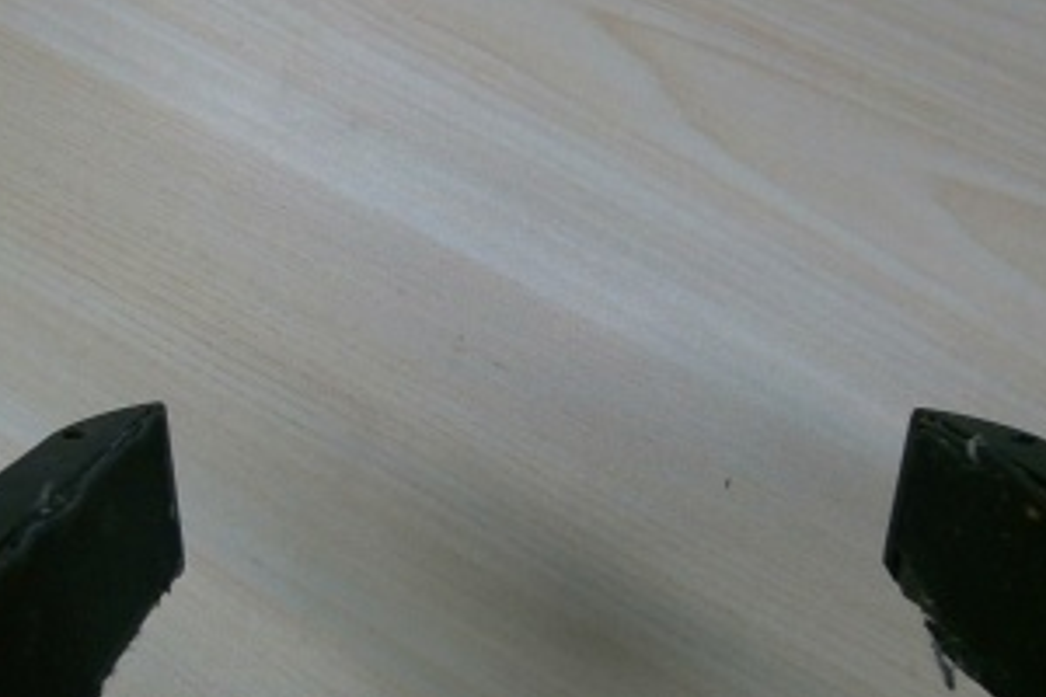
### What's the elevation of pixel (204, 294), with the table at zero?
It's 0.0 cm up.

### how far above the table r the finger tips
I'd estimate 4.0 cm.

